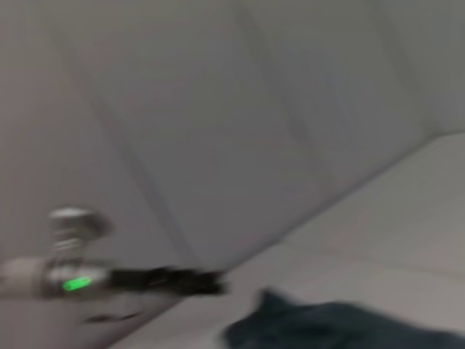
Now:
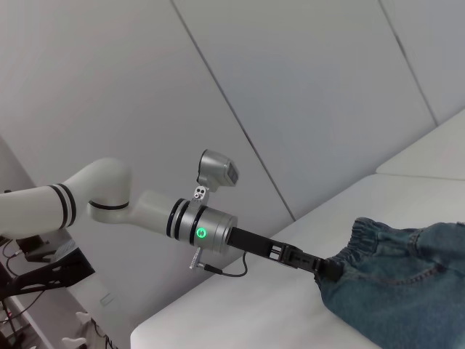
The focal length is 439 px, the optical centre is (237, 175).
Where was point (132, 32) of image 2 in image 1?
[53, 85]
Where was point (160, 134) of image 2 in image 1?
[71, 190]
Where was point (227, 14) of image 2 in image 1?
[153, 78]
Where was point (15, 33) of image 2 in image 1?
out of view
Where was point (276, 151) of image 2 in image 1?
[193, 215]
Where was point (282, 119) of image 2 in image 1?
[201, 184]
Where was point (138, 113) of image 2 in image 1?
[50, 167]
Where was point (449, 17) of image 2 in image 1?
[359, 103]
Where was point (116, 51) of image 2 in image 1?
[33, 102]
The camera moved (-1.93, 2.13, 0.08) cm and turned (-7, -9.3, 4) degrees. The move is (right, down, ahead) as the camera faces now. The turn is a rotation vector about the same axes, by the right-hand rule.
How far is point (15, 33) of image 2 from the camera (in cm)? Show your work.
Same point in image 1: out of view, so can't triangulate
Estimated depth: about 75.1 cm
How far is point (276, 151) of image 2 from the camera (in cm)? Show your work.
Same point in image 1: (193, 215)
Lens distortion: small
With the camera's turn undone = (193, 215) rotated by (7, 9.3, -4) degrees = (266, 162)
Parallax in y = 162 - 151 = 11 px
Pixels from centre = 162 - 175 = -13 px
Depth = (focal length * move down - pixels from centre * move ahead) / parallax = (439 * 2.13 - (-13) * 0.08) / 11 = (935.07 - (-1.04)) / 11 = 936.11 / 11 = 85.1 cm
